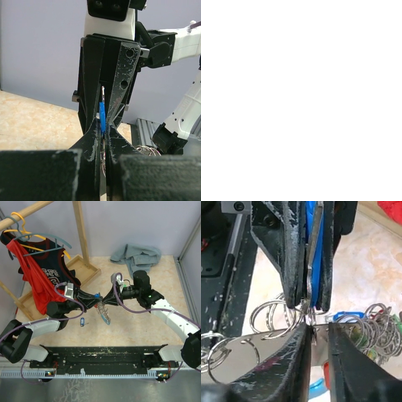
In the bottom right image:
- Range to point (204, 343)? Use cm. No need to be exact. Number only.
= 45
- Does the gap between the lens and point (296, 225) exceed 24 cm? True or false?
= False
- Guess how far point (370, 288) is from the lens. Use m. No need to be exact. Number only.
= 0.45
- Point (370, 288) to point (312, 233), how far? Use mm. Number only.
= 356
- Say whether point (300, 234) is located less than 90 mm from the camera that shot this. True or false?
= False
